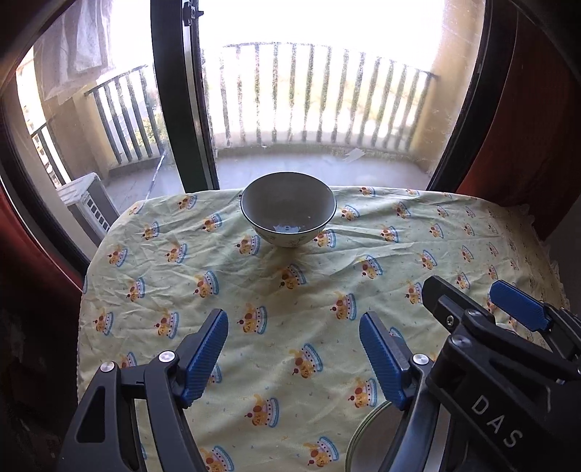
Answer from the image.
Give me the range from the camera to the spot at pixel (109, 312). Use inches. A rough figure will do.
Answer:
Approx. 9in
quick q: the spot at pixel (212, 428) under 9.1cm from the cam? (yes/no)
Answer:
No
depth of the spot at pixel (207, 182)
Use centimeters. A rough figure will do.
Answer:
Approx. 52cm
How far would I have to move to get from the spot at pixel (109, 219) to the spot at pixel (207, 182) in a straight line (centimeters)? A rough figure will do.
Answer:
Approx. 117cm
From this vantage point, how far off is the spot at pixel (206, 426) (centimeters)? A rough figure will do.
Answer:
Approx. 18cm
